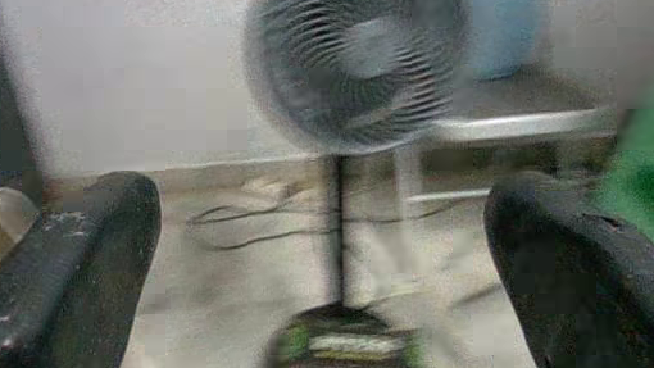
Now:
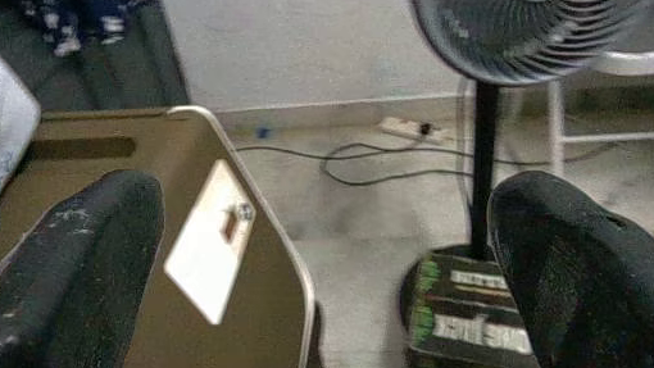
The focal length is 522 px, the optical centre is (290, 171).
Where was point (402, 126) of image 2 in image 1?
[267, 187]
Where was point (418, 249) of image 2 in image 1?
[284, 313]
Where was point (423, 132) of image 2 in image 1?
[288, 193]
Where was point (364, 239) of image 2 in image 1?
[230, 306]
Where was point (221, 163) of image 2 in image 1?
hidden
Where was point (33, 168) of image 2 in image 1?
out of view
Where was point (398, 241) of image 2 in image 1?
[264, 307]
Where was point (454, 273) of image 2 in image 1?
[317, 340]
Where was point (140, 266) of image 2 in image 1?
on the gripper
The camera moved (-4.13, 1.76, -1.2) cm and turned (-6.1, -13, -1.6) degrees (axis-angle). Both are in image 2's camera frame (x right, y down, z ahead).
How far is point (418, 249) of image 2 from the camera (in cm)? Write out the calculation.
In image 1: (284, 313)
Lens distortion: small
Corrected for the turn = (284, 313) rotated by (6.1, 13, 1.6) degrees = (400, 258)
Parallax in x = 400 - 418 = -18 px
Pixels from centre = 400 - 290 = 110 px
Depth = (focal length * move right - pixels from centre * move ahead) / parallax = (522 * (-4.13) - 110 * (-1.2)) / (-18) = (-2155.86 - (-132)) / (-18) = -2023.86 / (-18) = 112.4 cm
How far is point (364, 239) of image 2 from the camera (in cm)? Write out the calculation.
In image 1: (230, 306)
Lens distortion: small
Corrected for the turn = (230, 306) rotated by (6.1, 13, 1.6) degrees = (346, 248)
Parallax in x = 346 - 364 = -18 px
Pixels from centre = 346 - 290 = 56 px
Depth = (focal length * move right - pixels from centre * move ahead) / parallax = (522 * (-4.13) - 56 * (-1.2)) / (-18) = (-2155.86 - (-67.2)) / (-18) = -2088.66 / (-18) = 116.0 cm
